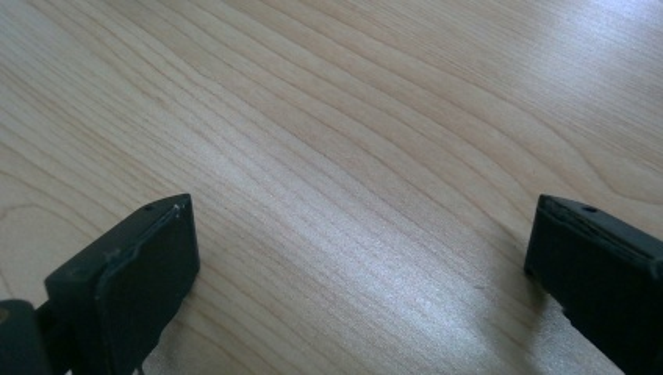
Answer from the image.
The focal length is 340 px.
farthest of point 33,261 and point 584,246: point 33,261
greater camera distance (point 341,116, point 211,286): point 341,116
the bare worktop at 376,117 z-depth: 12.0 cm
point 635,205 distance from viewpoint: 10.5 cm
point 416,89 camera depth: 12.6 cm
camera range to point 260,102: 12.4 cm
